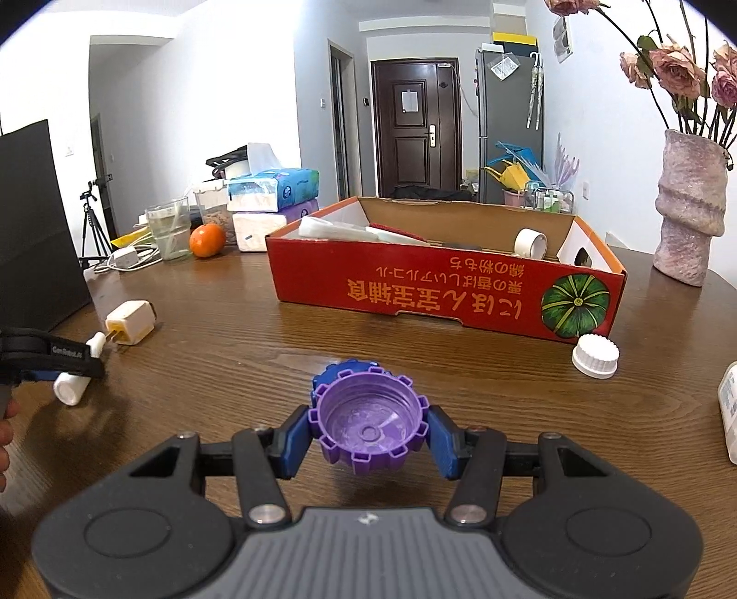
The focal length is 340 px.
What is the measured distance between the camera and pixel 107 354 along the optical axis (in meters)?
0.29

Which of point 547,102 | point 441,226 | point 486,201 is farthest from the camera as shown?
point 486,201

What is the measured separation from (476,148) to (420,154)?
764 millimetres

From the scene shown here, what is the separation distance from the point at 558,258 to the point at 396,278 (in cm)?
28.5

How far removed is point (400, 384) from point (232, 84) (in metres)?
3.24

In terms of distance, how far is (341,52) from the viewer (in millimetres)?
2849

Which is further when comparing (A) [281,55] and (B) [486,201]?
(B) [486,201]

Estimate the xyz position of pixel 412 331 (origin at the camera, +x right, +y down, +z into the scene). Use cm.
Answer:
(3.6, -0.1, 29.1)

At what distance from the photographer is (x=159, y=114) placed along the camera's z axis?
98.04 inches

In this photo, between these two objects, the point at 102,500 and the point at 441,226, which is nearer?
the point at 102,500

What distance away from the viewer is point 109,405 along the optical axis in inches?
8.64

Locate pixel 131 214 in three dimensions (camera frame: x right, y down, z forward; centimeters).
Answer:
(-290.3, -143.8, 325.9)

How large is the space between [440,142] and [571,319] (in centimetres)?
463.7

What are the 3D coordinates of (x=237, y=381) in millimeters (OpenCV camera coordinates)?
(-101, 37, 245)

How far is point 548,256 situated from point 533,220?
56 millimetres

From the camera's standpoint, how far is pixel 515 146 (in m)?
2.25

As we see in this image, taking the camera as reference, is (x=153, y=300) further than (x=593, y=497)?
Yes

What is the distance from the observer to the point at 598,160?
124.9cm

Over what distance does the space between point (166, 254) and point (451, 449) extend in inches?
24.18

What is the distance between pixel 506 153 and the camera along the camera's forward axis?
235.4 cm

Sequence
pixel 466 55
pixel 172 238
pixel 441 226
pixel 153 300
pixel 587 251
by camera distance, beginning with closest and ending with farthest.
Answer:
pixel 587 251 → pixel 153 300 → pixel 441 226 → pixel 172 238 → pixel 466 55

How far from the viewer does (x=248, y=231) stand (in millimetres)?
503

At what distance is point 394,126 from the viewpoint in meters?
4.08
